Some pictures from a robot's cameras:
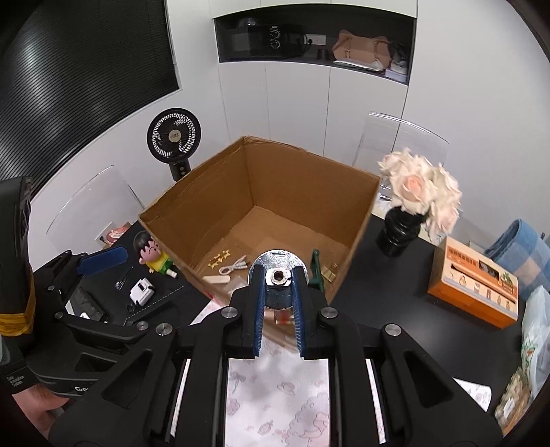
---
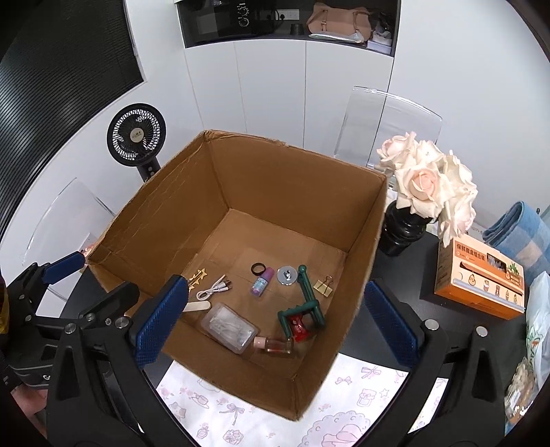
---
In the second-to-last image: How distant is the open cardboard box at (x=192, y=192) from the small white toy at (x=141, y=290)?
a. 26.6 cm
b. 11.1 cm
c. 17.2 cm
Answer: a
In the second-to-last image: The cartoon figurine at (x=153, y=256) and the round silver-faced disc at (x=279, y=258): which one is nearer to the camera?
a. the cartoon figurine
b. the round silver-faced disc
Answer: b
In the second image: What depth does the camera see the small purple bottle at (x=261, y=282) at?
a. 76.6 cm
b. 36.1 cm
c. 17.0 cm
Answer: b
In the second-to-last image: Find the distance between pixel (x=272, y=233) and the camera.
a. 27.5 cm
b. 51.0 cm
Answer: b
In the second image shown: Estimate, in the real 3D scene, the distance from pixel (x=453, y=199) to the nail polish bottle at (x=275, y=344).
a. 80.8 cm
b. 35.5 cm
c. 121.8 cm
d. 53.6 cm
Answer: b
